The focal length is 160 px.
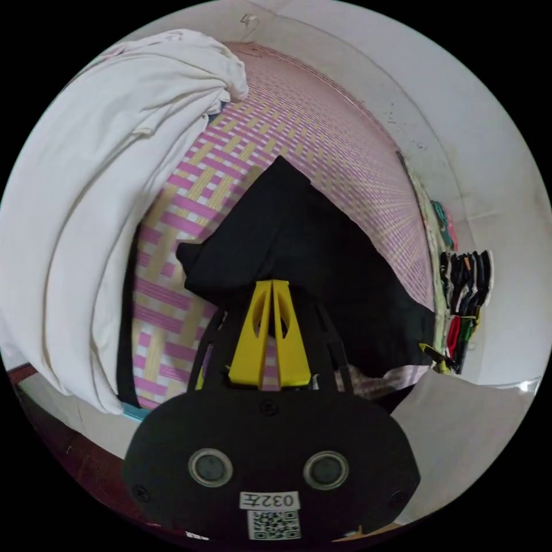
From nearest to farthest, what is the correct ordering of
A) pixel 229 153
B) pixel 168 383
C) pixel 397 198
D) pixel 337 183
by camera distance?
1. pixel 168 383
2. pixel 229 153
3. pixel 337 183
4. pixel 397 198

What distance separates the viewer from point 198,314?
0.606 ft

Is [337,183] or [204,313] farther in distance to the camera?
[337,183]

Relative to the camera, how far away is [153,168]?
0.441 feet

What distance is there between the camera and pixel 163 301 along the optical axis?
16.6 centimetres

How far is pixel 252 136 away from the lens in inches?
10.34

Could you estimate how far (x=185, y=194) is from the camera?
0.190 meters

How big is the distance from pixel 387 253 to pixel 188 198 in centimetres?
54.7

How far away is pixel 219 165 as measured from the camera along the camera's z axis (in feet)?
0.724

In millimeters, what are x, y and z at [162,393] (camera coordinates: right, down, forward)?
(-146, 142, 145)

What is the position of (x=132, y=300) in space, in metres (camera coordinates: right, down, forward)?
(-0.172, 0.023, 0.146)

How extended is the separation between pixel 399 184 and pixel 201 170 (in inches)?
48.09

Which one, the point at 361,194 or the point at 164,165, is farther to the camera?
the point at 361,194

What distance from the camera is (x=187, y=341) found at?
0.568ft

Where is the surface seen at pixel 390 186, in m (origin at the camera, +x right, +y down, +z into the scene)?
(0.597, -0.496, 0.638)

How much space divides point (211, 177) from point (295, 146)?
0.256m

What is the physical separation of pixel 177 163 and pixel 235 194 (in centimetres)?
11.1

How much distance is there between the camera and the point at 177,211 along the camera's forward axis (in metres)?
0.184

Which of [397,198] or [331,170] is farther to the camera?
[397,198]

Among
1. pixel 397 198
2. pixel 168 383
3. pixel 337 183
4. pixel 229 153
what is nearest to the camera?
pixel 168 383

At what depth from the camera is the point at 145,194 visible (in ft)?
0.468

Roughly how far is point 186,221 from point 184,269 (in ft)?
0.218

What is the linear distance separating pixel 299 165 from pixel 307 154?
0.071m
